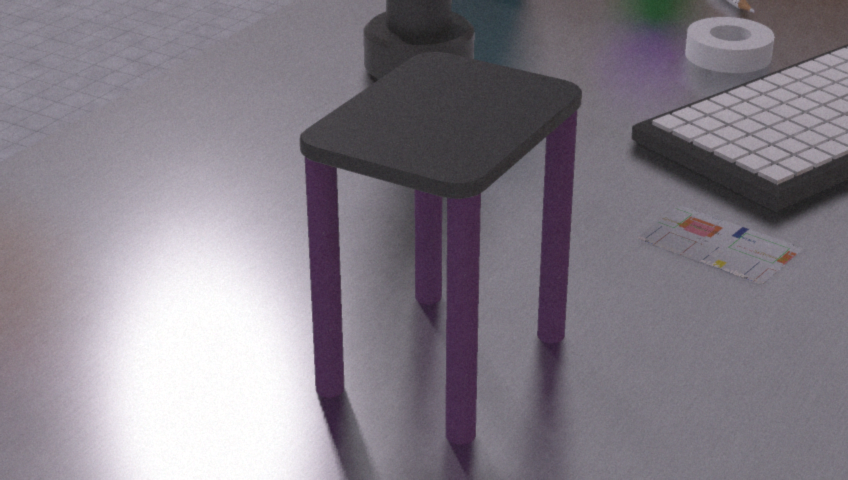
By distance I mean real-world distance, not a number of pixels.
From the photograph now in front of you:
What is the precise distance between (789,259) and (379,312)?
25.1 cm

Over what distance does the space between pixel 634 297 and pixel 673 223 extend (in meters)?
0.09

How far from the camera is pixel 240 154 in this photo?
1011 mm

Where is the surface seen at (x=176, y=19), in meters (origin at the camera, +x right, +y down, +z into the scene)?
(-0.560, -0.499, 3.348)

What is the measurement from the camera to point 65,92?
9.872 feet

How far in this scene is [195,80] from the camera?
3.664ft

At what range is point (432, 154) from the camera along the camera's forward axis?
68.4 cm

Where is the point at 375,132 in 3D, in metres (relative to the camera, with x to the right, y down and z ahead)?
(-0.023, -0.051, 0.704)

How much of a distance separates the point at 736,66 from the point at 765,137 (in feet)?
0.47

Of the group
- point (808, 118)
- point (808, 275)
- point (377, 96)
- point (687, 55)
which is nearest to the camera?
point (377, 96)

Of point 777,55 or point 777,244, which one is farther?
point 777,55

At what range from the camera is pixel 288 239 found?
91.2 centimetres

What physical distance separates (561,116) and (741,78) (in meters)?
0.43

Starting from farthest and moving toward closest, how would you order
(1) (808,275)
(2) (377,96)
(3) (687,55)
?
(3) (687,55) > (1) (808,275) > (2) (377,96)

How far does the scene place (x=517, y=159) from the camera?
692 mm

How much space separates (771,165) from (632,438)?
296 millimetres

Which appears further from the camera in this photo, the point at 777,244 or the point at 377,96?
the point at 777,244

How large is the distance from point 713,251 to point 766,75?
0.24 meters

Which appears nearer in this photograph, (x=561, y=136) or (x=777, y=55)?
(x=561, y=136)

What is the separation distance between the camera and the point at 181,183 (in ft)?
3.20

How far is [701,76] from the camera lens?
3.681ft

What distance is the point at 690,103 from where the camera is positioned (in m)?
1.05

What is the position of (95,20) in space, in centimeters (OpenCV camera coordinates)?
(-74.2, -49.6, 334.3)
